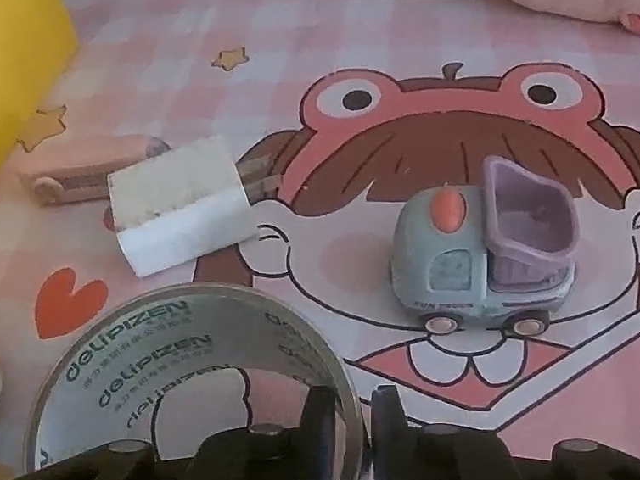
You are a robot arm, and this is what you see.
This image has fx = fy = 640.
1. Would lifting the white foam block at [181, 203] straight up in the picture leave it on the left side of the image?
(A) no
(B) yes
(B) yes
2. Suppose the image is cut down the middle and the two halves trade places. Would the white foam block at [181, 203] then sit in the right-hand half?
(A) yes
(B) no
(A) yes
